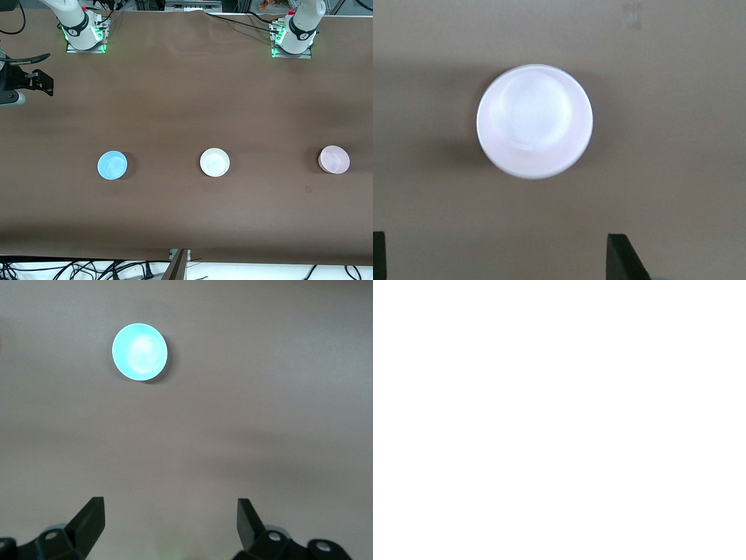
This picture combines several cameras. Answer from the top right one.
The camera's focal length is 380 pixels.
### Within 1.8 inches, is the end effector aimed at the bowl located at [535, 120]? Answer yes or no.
Yes

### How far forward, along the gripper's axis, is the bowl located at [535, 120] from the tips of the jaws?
10.5 inches

